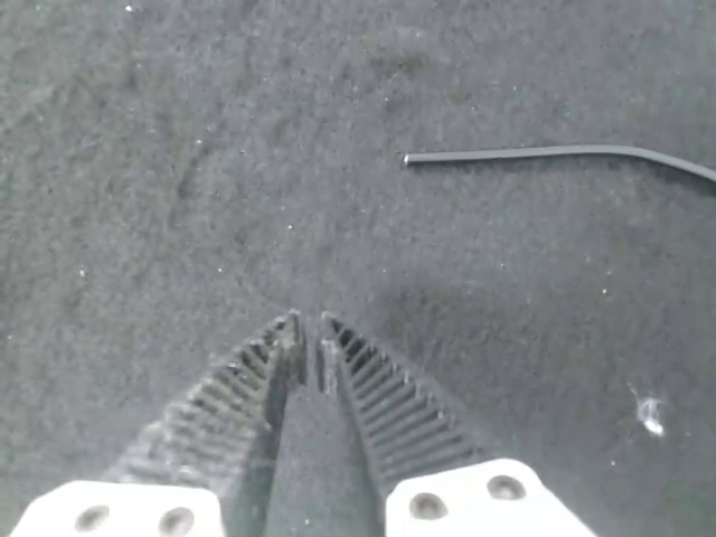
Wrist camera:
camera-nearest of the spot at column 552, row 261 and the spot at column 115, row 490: the spot at column 115, row 490
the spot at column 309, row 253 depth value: 15.4 cm
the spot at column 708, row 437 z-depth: 14.9 cm
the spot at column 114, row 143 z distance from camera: 15.8 cm
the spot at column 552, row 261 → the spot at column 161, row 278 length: 11.8 cm
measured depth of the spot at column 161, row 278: 15.5 cm
